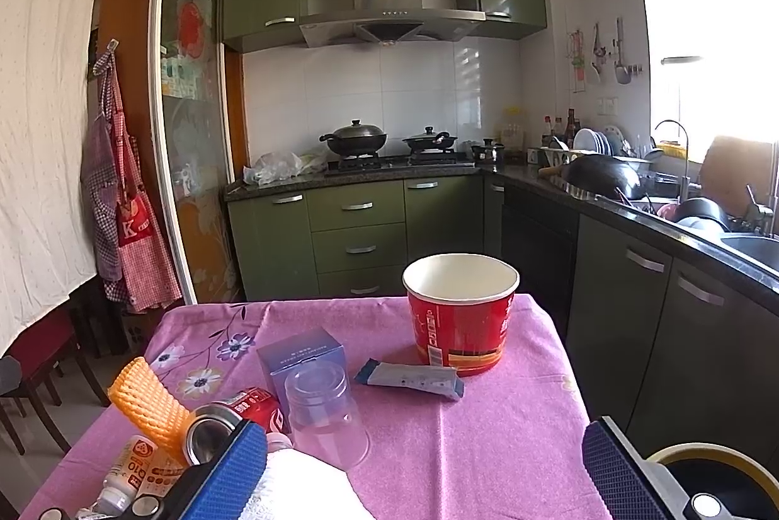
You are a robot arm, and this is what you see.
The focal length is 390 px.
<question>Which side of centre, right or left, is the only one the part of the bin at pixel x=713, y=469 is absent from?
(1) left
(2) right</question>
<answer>(1) left</answer>
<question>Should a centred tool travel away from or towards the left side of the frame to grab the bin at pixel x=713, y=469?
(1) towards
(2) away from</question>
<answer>(2) away from</answer>
